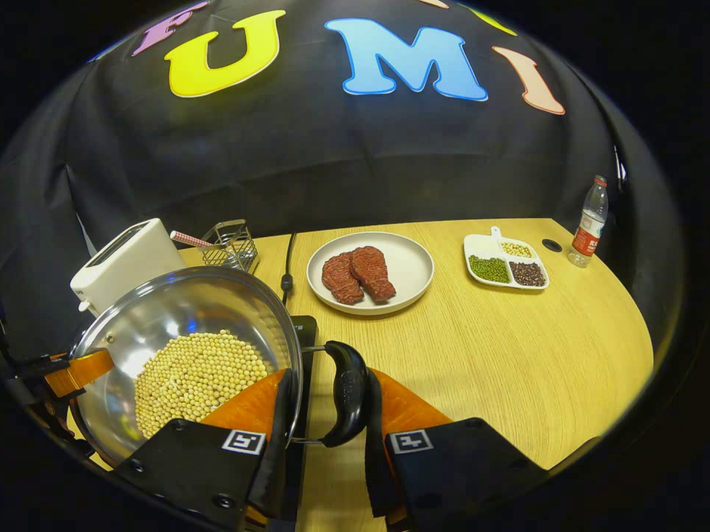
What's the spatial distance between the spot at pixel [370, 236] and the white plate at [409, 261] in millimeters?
~101 mm
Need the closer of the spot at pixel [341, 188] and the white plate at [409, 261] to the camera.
the white plate at [409, 261]
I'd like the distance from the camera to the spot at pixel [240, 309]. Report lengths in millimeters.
~222 mm
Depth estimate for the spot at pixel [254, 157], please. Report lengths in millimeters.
~456 mm
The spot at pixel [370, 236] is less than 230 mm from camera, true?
nope
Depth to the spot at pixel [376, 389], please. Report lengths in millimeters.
~109 mm
